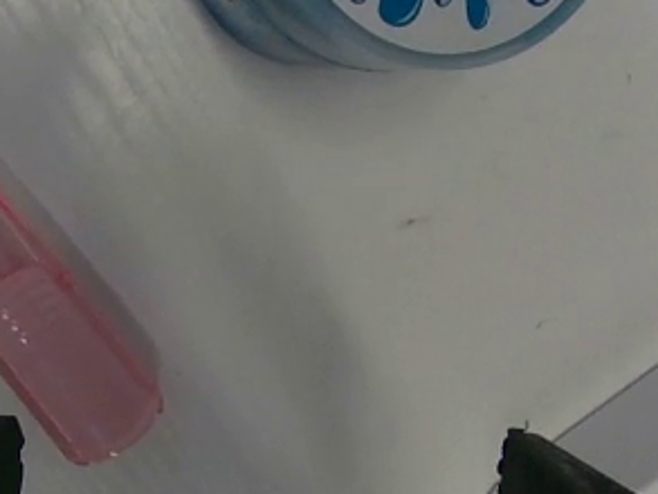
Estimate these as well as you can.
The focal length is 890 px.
1. Find the distance between the surface at <403, 124> and the camera. [cm]
22.0 cm.
2. Work out how far the surface at <620, 369> is from the camera's viewpoint. [cm]
25.8 cm.
3. Judging by depth only, is the surface at <297, 382> nearer to the viewer than the surface at <16, 322>? (Y/N)
N.
4. Where along the depth axis is the surface at <90, 171>, counting from the camera in cm?
19.7 cm.
5. please estimate depth for the surface at <403, 66>
[cm]
14.9 cm.
